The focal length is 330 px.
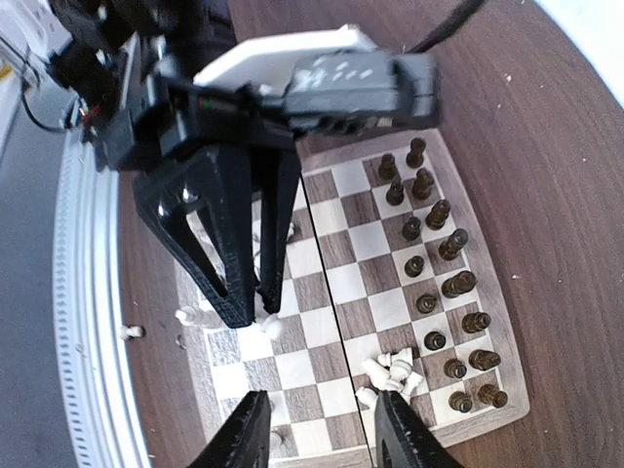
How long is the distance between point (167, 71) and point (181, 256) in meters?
0.09

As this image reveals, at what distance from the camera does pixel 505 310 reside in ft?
0.80

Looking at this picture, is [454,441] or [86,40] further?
[454,441]

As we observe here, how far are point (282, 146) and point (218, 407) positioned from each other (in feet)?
0.77

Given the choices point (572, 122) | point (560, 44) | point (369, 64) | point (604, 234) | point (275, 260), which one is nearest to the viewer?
point (369, 64)

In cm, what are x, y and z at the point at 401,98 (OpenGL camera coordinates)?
(2.5, 4.0, -9.1)

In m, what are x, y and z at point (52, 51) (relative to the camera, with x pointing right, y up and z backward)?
(-0.345, 0.235, -0.289)

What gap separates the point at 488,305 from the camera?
0.25 meters

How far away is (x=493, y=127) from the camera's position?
32.3cm

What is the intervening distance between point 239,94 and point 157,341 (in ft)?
0.93

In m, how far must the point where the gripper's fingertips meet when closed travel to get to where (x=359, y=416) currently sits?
0.18

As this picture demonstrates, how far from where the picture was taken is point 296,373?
0.845ft

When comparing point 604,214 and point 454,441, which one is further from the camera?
point 604,214

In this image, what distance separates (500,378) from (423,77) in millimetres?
249

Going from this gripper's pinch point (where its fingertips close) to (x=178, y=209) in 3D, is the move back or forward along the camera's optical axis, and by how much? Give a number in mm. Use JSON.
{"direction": "forward", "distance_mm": 47}

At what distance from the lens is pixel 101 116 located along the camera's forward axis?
0.42 m

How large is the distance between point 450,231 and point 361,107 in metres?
0.21

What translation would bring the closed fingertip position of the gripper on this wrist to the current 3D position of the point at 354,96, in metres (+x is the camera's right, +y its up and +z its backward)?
(0.010, 0.097, -0.004)

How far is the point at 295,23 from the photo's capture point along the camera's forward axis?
42.2 cm

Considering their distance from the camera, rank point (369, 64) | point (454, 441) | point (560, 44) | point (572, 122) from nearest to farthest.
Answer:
point (369, 64), point (454, 441), point (572, 122), point (560, 44)

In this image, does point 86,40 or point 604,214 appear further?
point 604,214

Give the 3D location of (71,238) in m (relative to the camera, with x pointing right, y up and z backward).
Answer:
(-0.336, -0.009, -0.369)

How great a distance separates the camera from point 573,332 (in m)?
0.25

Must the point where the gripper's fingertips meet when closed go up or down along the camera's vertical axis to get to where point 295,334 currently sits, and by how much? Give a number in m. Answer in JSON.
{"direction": "down", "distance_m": 0.032}

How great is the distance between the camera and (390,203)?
28.7 centimetres

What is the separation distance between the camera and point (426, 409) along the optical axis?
232 millimetres

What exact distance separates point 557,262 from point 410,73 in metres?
0.29
